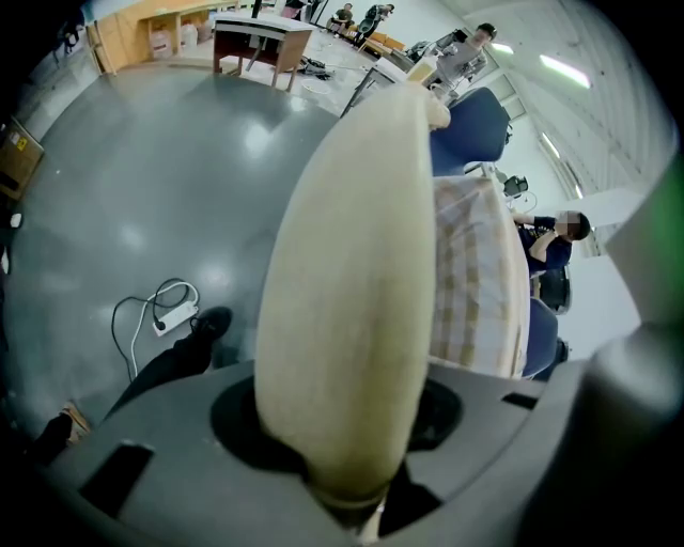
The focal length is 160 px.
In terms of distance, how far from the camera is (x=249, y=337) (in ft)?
1.86

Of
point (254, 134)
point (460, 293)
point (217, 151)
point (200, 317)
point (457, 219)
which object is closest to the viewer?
point (460, 293)

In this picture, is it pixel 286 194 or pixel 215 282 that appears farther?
pixel 286 194

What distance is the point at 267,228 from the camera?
2.135 ft

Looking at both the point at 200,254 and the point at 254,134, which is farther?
the point at 254,134

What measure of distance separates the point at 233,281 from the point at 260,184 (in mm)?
459

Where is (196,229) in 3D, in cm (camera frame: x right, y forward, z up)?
(-59.7, 52.9, 18.6)

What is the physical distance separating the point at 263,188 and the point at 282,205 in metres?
0.13

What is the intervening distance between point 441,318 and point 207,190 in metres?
0.96

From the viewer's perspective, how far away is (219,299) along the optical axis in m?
0.54

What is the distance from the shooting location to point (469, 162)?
2.263 feet

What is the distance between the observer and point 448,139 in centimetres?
59.1

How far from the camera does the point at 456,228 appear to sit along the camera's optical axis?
0.31 m

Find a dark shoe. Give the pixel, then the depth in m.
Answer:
(215, 319), 0.509 m

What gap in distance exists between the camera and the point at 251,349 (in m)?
0.56

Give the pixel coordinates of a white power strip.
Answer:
(177,317)

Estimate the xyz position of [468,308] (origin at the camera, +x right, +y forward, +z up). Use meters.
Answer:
(0.240, 0.248, -0.064)

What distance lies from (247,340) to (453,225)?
772 millimetres

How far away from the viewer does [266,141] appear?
669mm

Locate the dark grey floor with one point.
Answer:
(160, 159)
